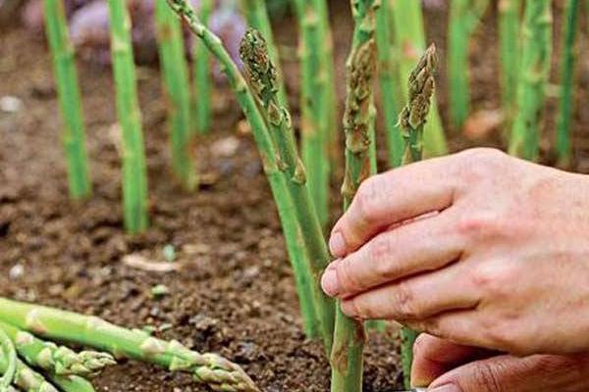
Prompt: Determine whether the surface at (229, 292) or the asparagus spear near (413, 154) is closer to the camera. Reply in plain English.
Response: Between the asparagus spear near (413, 154) and the surface at (229, 292), the nearer to the camera turns out to be the asparagus spear near (413, 154).

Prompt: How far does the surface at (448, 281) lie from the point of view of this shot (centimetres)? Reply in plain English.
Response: The surface at (448, 281) lies at roughly 96.9 centimeters from the camera.

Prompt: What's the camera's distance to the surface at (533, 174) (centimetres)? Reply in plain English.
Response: Looking through the camera, the surface at (533, 174) is about 98.2 centimeters away.

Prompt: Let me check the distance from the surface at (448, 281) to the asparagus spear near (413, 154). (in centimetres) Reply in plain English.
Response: The real-world distance between the surface at (448, 281) and the asparagus spear near (413, 154) is approximately 12.2 centimeters.

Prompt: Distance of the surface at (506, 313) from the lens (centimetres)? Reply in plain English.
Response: The camera depth at the surface at (506, 313) is 96.3 centimeters.

